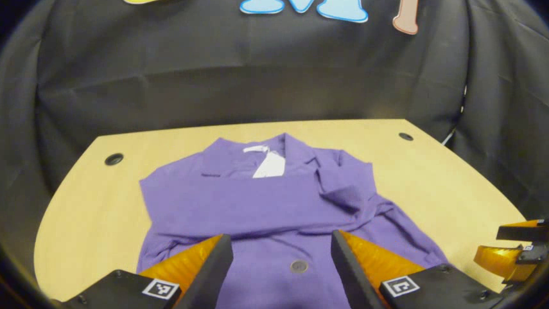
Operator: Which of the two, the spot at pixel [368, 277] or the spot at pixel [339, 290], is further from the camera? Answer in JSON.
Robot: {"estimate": "spot at pixel [339, 290]"}
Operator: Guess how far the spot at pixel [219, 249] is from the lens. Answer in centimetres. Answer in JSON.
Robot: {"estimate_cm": 11.6}
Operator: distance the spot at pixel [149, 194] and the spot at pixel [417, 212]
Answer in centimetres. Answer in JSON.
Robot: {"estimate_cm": 49.5}
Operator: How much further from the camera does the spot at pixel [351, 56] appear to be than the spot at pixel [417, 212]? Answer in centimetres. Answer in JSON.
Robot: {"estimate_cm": 24.6}
